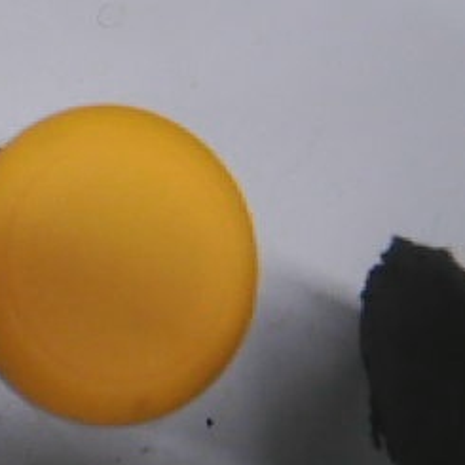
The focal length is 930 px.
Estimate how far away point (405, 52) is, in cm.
22.0
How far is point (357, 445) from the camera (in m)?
0.196
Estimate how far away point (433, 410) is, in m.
0.108
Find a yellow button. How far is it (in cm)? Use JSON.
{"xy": [105, 245], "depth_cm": 11.4}
